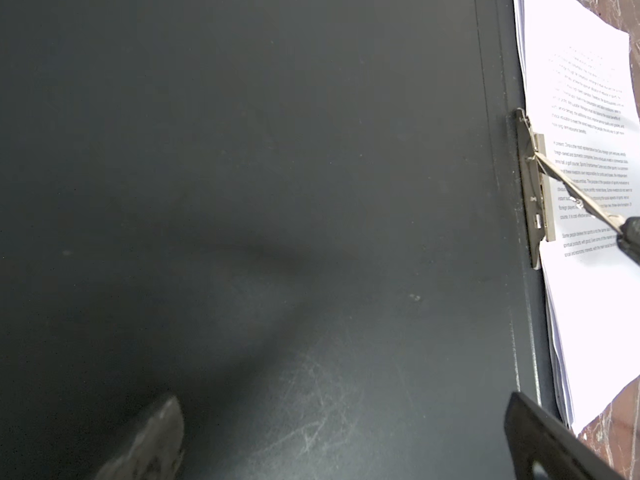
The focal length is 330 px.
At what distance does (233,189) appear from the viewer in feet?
0.375

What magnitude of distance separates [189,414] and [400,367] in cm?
8.5

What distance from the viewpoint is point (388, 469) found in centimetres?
14.2

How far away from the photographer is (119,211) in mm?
98

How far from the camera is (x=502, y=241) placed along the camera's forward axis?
0.643 ft

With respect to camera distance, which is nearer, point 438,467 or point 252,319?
point 252,319

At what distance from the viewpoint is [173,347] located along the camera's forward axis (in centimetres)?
10.3

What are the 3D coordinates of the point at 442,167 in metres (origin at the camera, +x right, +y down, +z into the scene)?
(0.065, -0.036, 0.170)

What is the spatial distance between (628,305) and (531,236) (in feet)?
0.607

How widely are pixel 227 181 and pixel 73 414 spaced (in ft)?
0.234

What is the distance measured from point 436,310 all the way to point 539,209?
0.115 meters

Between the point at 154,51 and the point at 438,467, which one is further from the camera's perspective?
the point at 438,467

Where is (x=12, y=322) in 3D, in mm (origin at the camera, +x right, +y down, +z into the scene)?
(-74, 18, 86)

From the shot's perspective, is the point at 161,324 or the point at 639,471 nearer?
the point at 161,324

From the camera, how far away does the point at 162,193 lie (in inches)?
4.08

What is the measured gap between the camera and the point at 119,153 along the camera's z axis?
9.9 centimetres

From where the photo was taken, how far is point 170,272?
4.08 inches
